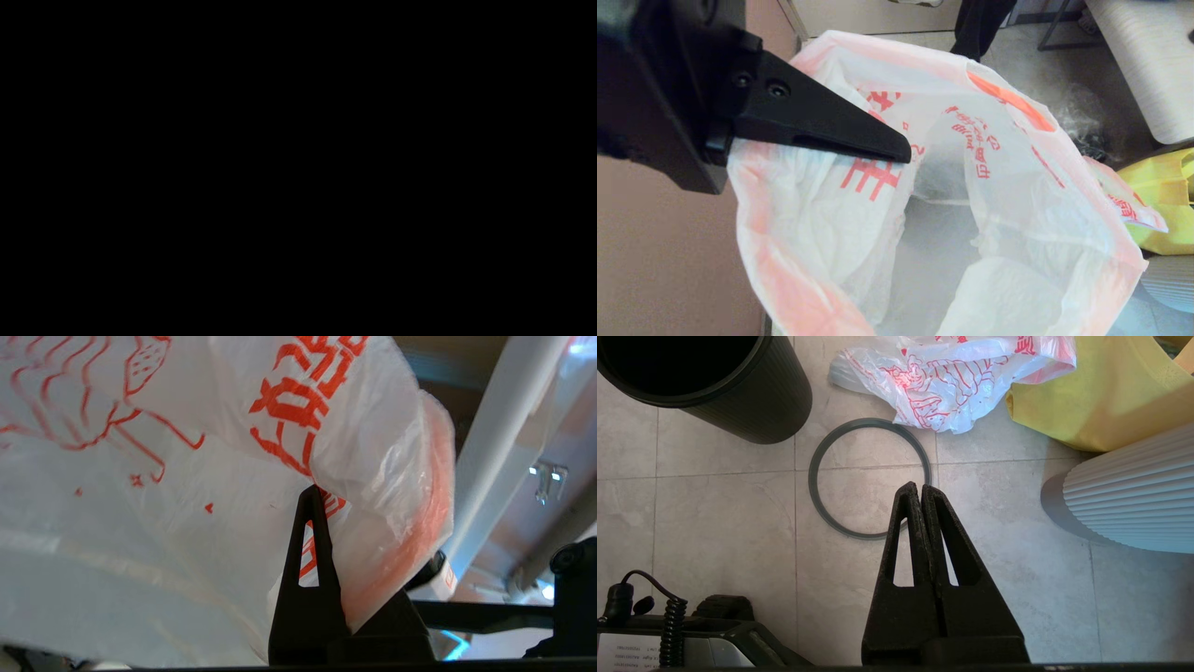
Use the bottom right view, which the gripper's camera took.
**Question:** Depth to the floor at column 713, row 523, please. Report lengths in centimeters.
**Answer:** 62.2 centimeters, roughly.

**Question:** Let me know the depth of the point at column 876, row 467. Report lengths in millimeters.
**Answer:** About 625 millimeters.

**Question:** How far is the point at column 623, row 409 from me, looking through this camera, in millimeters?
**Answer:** Around 637 millimeters.

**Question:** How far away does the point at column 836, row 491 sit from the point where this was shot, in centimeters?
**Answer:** Estimated at 62.3 centimeters.

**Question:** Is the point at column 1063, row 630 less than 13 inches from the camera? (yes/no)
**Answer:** no

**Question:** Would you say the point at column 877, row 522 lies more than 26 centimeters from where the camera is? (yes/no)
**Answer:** yes

